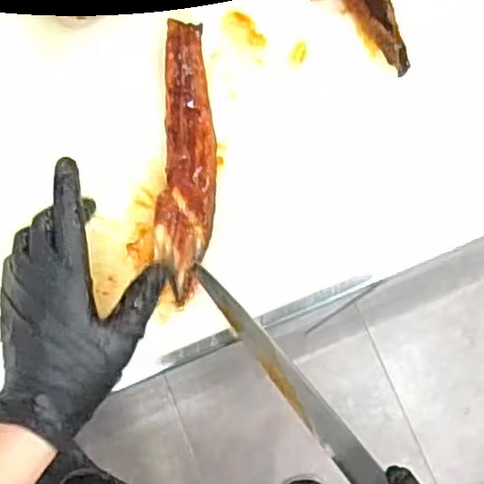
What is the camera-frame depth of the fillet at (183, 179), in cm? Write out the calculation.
Opposite edges: (197, 24), (178, 305)
Real size parallel to the image plane ≈ 21.0 cm
Size in the image = sqrt((197 - 178)^2 + (305 - 24)^2) = 282 px
Focal length ≈ 680 px
Distance = focal length * real size / size in the image = 680 * 21.0 / 282 = 50.6 cm
